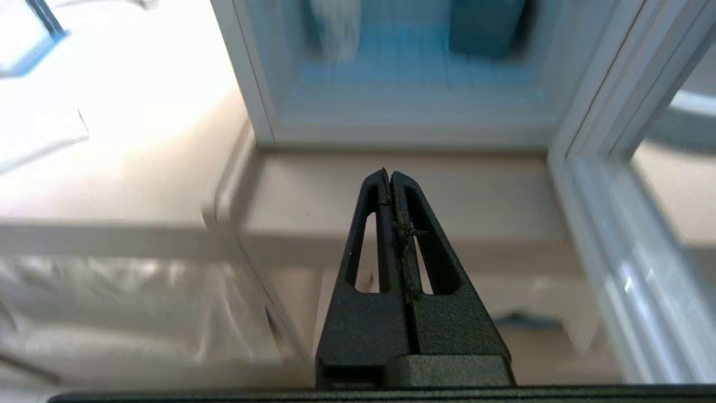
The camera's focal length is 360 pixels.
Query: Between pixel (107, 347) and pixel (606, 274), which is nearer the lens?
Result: pixel (606, 274)
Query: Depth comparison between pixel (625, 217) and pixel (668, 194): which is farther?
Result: pixel (668, 194)
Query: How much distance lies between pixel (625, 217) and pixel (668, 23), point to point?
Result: roughly 144 mm
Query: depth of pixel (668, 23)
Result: roughly 240 mm
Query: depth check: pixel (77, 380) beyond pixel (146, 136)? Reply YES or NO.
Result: YES
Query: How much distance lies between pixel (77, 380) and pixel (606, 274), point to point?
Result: roughly 1444 mm
